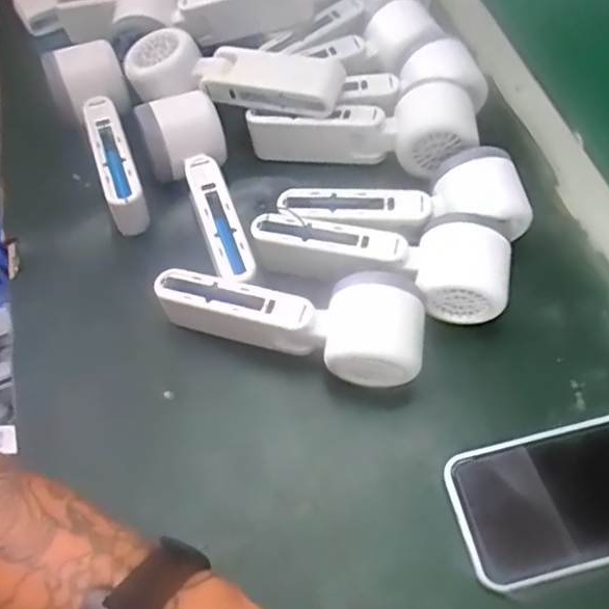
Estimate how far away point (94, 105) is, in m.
0.447
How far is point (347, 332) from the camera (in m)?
0.363
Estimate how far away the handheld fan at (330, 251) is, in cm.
41.6
